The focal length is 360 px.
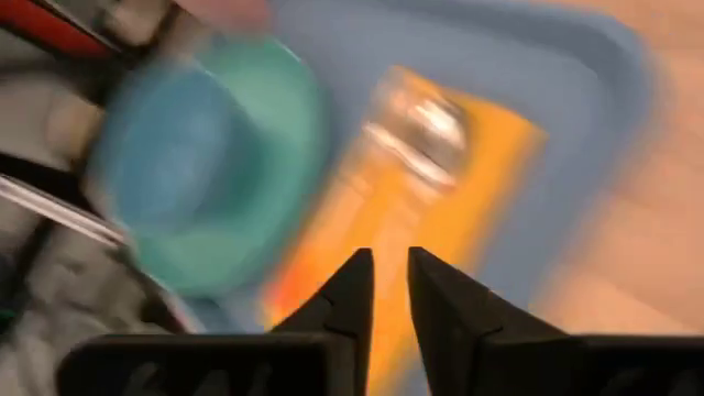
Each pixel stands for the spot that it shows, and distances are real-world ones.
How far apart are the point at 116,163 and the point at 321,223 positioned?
0.193m

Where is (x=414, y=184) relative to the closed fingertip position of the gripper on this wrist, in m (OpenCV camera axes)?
(0.032, -0.028, 0.144)

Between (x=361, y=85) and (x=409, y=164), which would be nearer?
(x=409, y=164)

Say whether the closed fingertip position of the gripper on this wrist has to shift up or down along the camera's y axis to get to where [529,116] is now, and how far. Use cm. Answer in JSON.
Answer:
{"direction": "up", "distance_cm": 7.5}

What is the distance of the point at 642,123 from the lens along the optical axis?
210mm

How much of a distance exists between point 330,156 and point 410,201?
9.1 centimetres

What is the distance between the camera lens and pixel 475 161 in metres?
0.236

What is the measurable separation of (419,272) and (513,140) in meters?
0.180

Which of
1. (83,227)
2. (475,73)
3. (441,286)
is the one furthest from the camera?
(83,227)

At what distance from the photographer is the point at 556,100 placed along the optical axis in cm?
23.7

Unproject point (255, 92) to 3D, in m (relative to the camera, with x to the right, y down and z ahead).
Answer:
(-0.100, -0.106, 0.357)

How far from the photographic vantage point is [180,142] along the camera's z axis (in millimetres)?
322

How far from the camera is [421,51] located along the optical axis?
0.965 ft

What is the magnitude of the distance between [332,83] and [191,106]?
0.128 metres

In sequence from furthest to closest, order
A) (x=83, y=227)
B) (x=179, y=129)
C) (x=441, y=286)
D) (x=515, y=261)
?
(x=83, y=227) > (x=179, y=129) > (x=515, y=261) > (x=441, y=286)

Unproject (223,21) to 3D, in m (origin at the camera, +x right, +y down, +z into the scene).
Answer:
(-0.132, -0.178, 0.355)

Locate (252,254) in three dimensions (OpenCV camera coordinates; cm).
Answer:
(-8.9, 5.0, 30.8)

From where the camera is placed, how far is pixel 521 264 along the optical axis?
0.221 meters

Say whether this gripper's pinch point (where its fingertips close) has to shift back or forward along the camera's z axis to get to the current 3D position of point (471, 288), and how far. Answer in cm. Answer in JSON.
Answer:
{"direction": "back", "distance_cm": 3.4}

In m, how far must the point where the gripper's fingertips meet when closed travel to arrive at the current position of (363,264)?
0.021

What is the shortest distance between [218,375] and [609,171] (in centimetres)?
24.7

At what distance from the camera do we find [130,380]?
0.114ft

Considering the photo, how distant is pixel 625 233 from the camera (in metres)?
0.201

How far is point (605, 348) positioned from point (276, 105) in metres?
0.341

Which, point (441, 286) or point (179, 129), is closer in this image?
point (441, 286)

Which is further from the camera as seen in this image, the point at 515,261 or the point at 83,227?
the point at 83,227

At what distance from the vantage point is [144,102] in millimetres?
315
